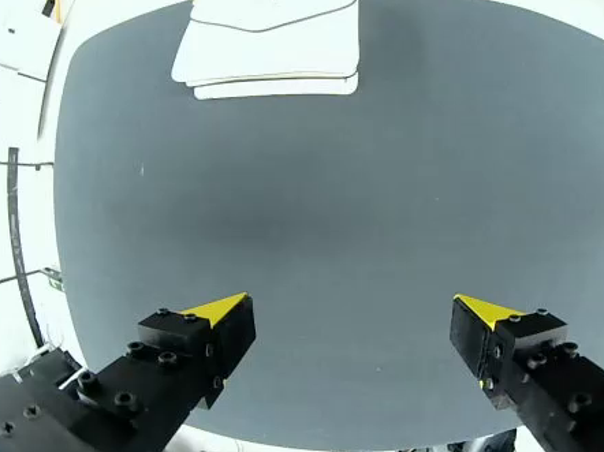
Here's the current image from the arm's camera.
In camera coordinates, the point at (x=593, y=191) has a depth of 24.7 cm.
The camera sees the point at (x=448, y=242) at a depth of 29.6 cm.
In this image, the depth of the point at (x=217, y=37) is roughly 24.8 cm.
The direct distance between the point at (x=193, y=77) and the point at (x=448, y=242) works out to 33.1 cm.
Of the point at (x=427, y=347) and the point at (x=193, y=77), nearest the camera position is the point at (x=193, y=77).
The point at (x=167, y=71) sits 32.9 cm from the camera.
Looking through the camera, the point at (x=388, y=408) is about 33.8 cm away.
